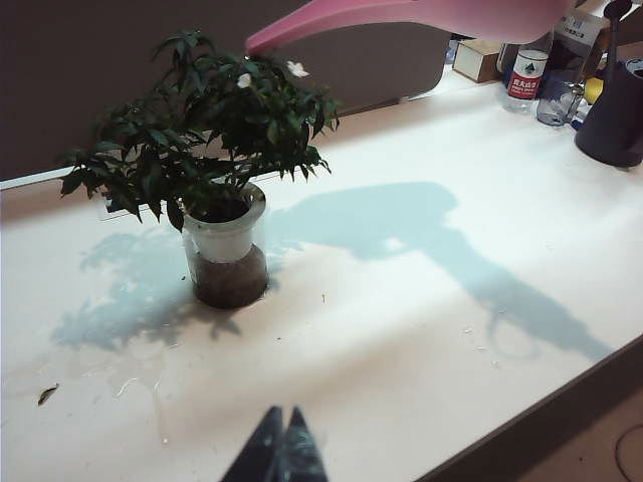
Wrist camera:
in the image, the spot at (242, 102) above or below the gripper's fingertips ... above
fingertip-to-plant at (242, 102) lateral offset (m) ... left: 0.071
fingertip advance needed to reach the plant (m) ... 0.348
